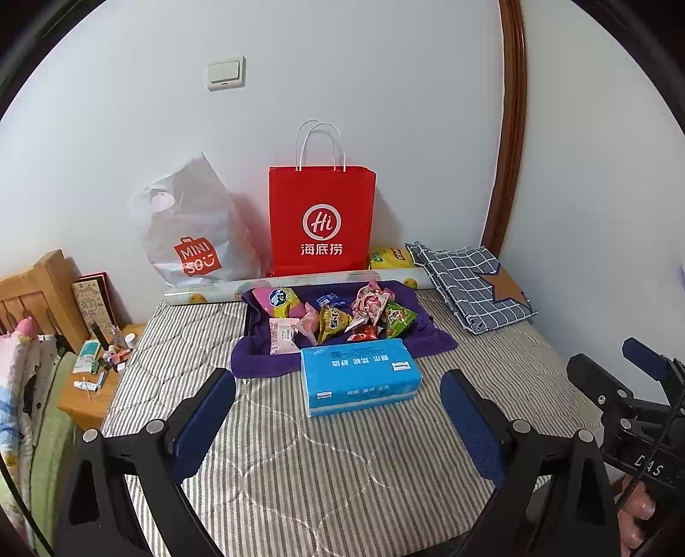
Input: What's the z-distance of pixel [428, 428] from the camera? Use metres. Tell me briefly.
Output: The estimated depth of pixel [428, 428] from the camera is 0.316 metres.
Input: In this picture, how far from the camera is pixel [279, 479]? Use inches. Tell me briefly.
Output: Pixel [279, 479] is at a depth of 9.8 inches.
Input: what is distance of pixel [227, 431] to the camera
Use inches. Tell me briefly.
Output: Along the camera's viewing axis, pixel [227, 431] is 11.6 inches out.
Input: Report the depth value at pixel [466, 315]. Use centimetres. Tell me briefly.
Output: The depth of pixel [466, 315] is 50.1 centimetres.
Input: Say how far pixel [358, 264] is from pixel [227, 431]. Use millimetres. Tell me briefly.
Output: The distance of pixel [358, 264] from pixel [227, 431] is about 465 millimetres.
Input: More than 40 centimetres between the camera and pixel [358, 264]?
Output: yes
